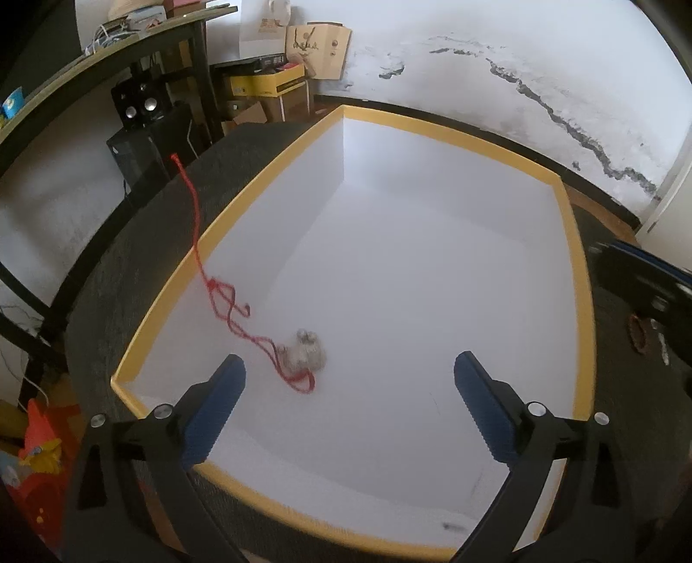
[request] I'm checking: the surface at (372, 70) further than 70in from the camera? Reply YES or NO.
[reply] NO.
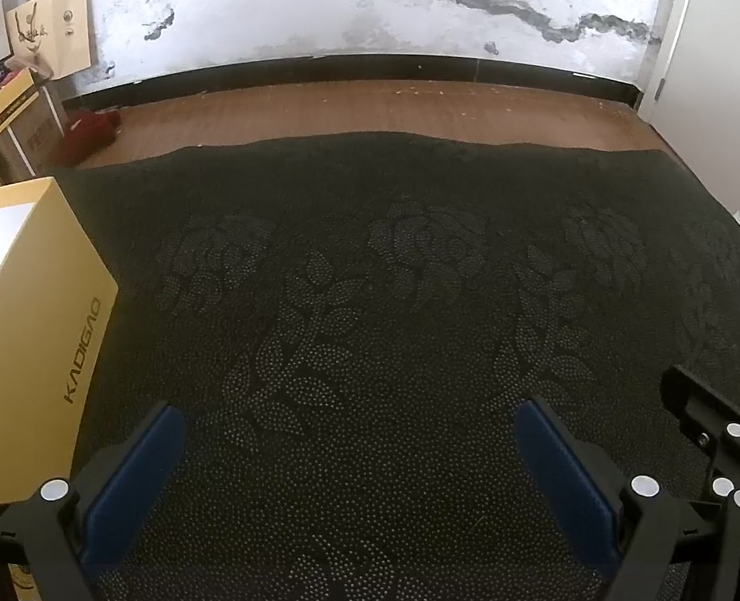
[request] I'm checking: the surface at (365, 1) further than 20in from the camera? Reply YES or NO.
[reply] YES.
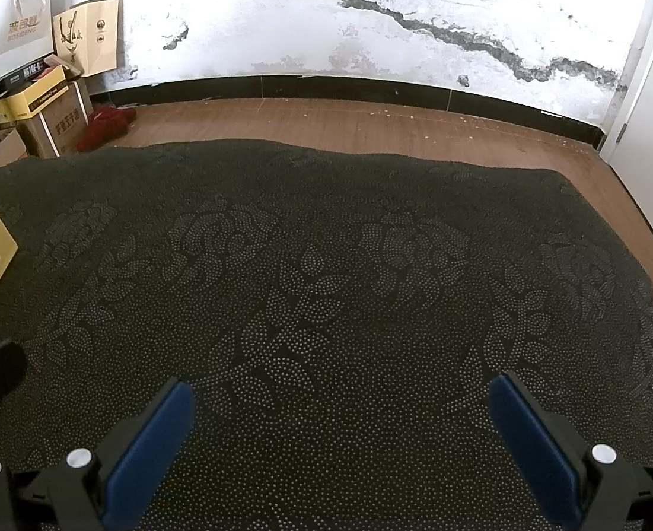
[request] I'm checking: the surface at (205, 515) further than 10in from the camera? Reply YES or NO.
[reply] NO.
